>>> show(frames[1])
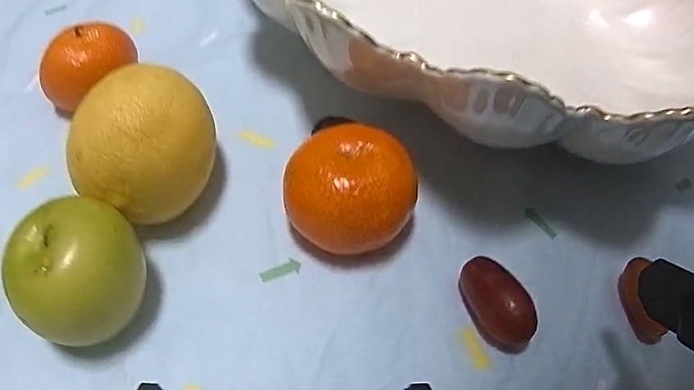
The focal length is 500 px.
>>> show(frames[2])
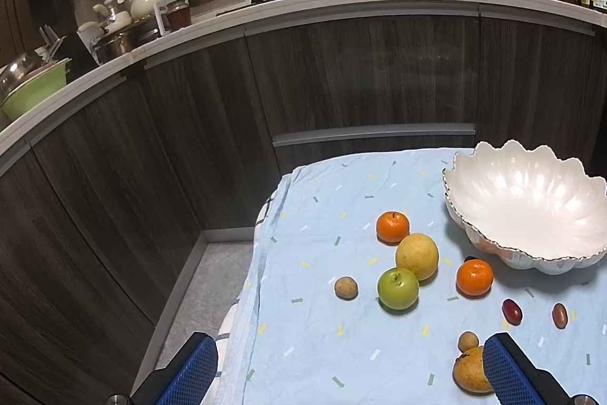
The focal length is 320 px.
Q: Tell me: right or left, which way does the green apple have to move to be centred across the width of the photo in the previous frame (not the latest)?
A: Right
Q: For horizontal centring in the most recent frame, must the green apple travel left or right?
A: Left
